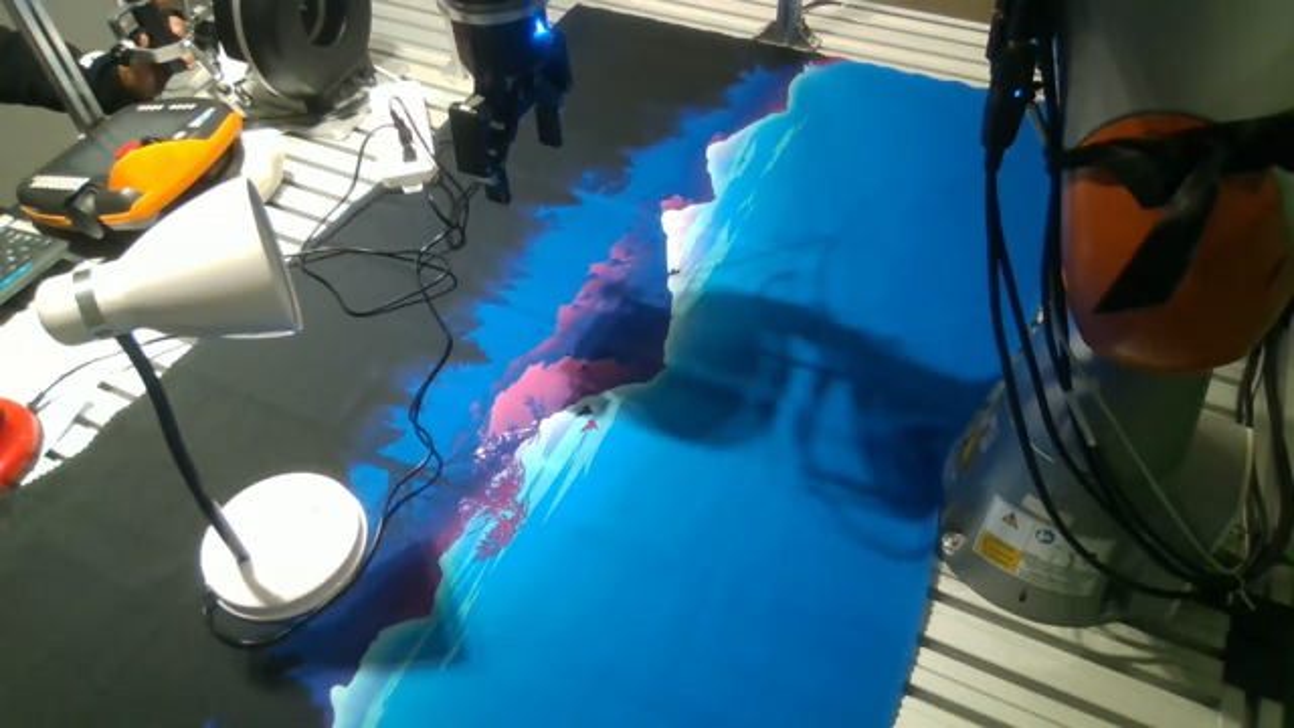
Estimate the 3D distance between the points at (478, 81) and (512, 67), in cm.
3.3
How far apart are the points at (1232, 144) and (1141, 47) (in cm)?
6.4
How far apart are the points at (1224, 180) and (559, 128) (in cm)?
54.3
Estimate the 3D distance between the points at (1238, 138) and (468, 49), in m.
0.52
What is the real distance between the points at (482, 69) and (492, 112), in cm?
3.6
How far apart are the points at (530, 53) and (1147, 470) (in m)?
0.54
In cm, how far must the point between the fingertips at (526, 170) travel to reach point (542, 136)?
4.4
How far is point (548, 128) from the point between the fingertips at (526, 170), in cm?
4.7
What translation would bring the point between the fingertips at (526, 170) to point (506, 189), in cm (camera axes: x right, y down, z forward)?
-1.2, 2.4, -4.1
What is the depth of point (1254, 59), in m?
0.44
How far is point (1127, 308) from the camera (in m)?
0.50
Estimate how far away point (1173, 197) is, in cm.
46.8
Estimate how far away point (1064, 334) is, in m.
0.55
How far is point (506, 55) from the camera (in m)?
0.71
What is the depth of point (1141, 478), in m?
0.65
